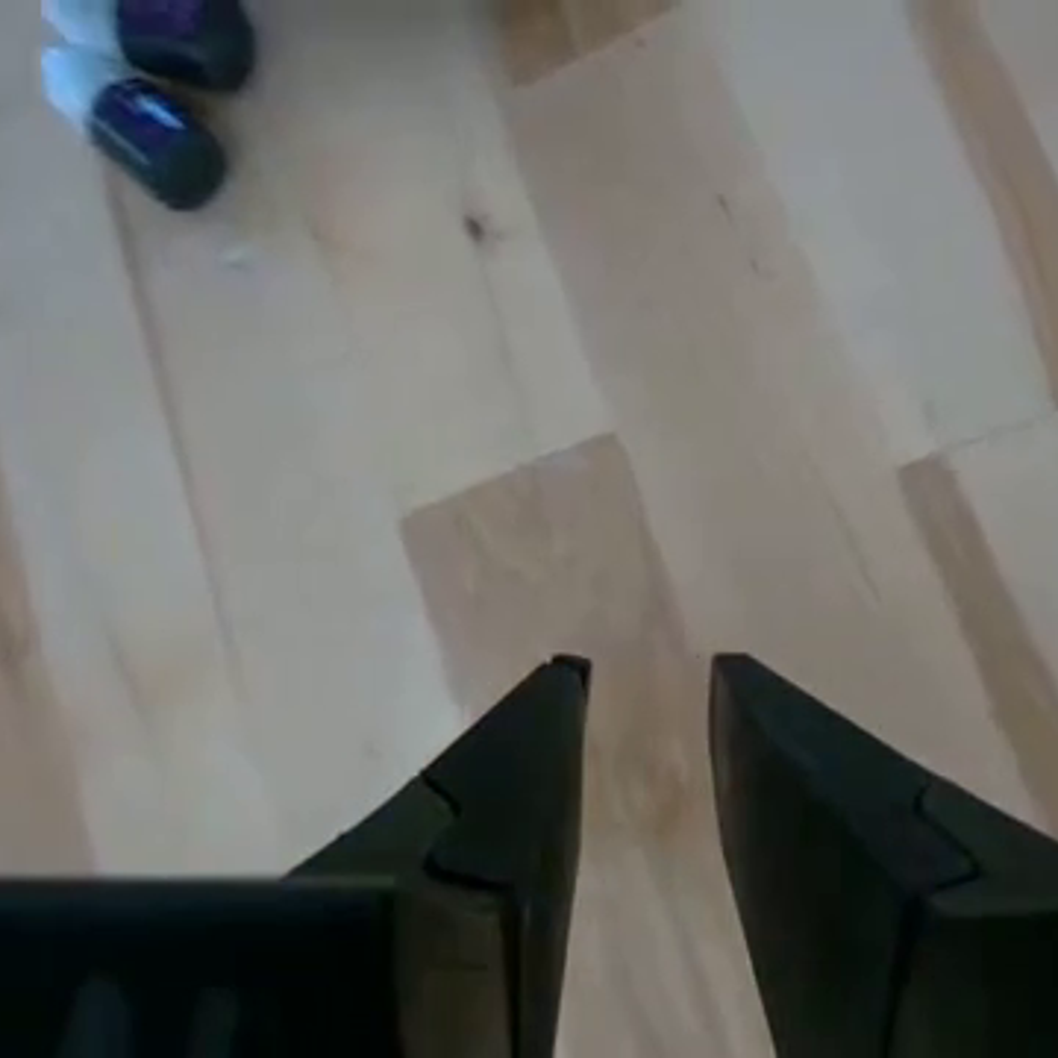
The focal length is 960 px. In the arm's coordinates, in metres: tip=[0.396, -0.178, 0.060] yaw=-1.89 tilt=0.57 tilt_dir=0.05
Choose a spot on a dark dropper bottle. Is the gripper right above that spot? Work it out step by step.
Dark dropper bottle: at (136, 121)
Where the gripper would land: (703, 705)
Error right in the picture ≈ -0.110 m
Error up in the picture ≈ 0.119 m
Picture right, in the arm's axes = (cos(yaw), sin(yaw)) = (cos(-1.89), sin(-1.89)) = (-0.314, -0.949)
Picture up, in the arm's axes = (-sin(yaw), cos(yaw)) = (0.949, -0.314)
Move = error right × picture right + error up × picture up = -0.110 × (-0.314, -0.949) + 0.119 × (0.949, -0.314) = (0.147, 0.067) m
Target = tip + move = (0.396, -0.178) + (0.147, 0.067) = (0.543, -0.111) m
Length of the move = √(0.147² + 0.067²) = 0.162 m
Lined up (within 0.02 m)? 0.162 ≥ 0.02, so no
